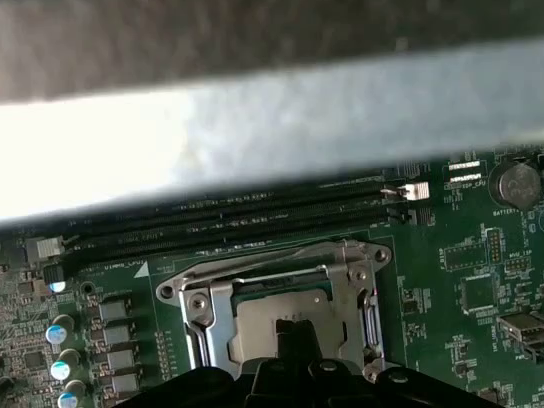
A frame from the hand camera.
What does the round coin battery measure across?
Around 24 mm.
